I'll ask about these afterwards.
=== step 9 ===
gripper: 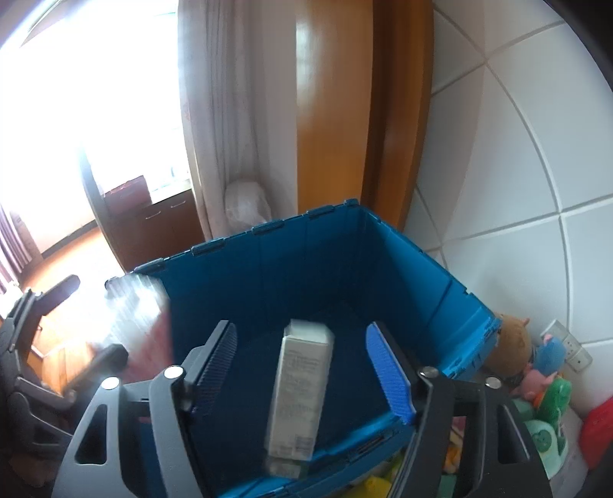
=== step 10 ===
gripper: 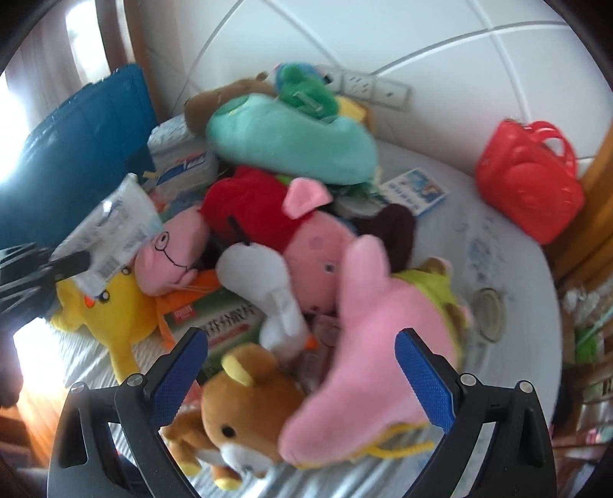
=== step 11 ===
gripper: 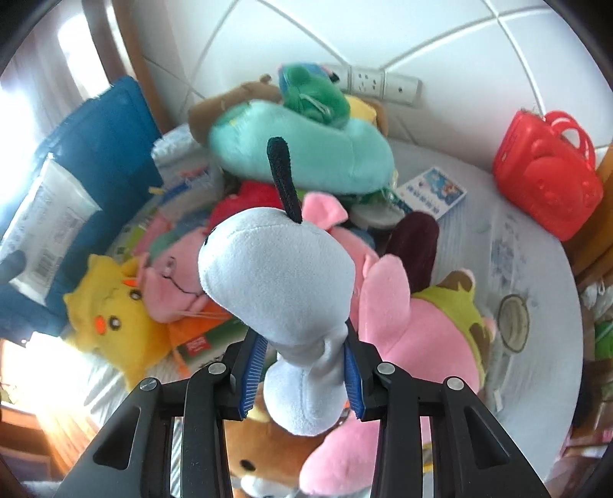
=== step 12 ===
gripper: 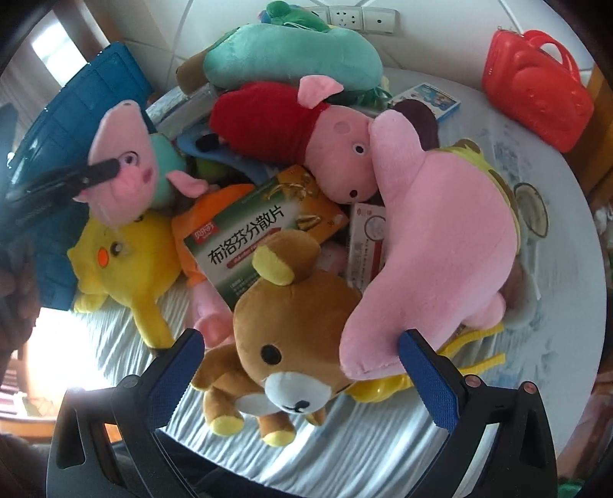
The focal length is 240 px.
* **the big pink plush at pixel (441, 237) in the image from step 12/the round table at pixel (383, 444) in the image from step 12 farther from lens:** round table
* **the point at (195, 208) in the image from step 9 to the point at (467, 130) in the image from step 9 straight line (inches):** 54.8
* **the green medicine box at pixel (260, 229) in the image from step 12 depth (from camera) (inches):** 8.5
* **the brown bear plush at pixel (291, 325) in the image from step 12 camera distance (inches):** 5.8
